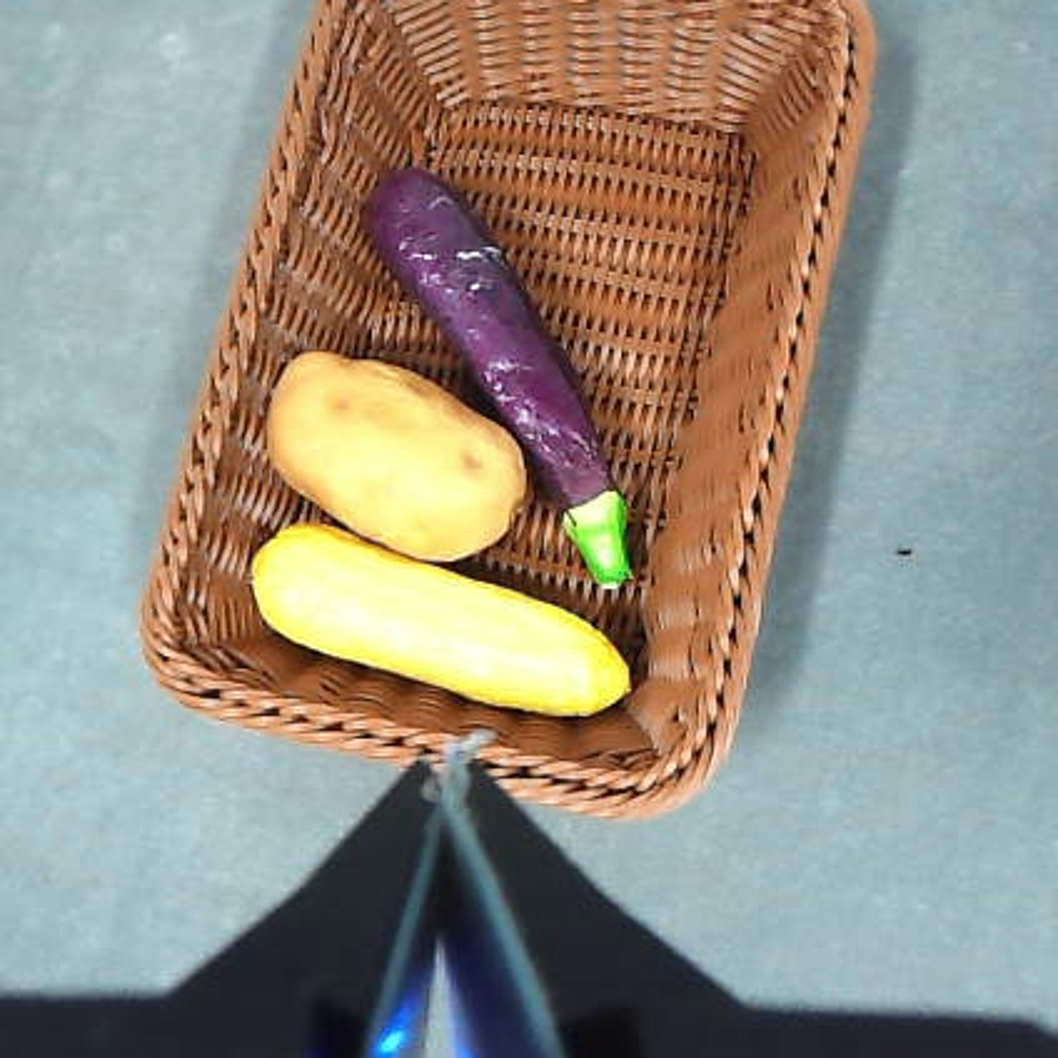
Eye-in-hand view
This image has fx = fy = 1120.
Taking its longest dimension, the brown potato measures about 9cm.
Taking its longest dimension, the yellow corn cob measures about 13cm.
In camera coordinates, the yellow corn cob has a depth of 37cm.
A grasp on the brown potato requires a jaw opening of about 6cm.
The yellow corn cob is roughly 4cm across.
The distance from the brown wicker basket at (752, 447) to the dark-purple eggplant at (487, 320) is 10cm.
